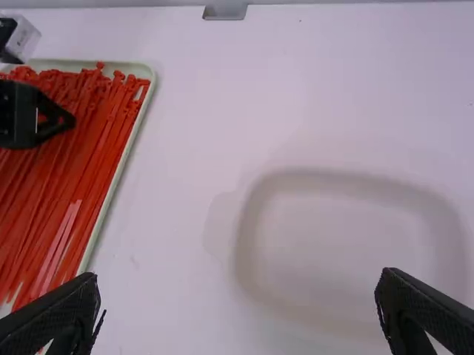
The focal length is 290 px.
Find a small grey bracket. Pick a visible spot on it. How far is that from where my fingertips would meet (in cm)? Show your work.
Where the fingertips would meet: pixel (240, 287), depth: about 9.5 cm
Small grey bracket: pixel (224, 11), depth: about 42.7 cm
Forward = object depth - fingertip depth = 42.7 - 9.5 = 33.2 cm
Right of the fingertips: about -2.0 cm
Down from the fingertips: about -28.6 cm
Total distance = sqrt(forward^2 + right^2 + down^2) = sqrt(33.2^2 + (-2.0)^2 + (-28.6)^2) = 43.9 cm
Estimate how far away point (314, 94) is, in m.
0.34
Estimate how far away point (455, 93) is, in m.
0.31
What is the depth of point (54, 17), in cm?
49.3
